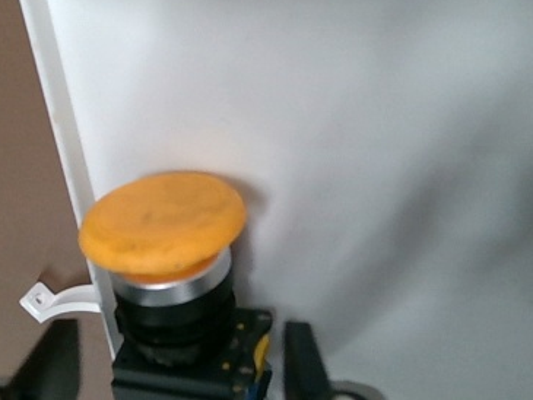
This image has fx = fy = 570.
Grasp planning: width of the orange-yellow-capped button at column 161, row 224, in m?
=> 0.040
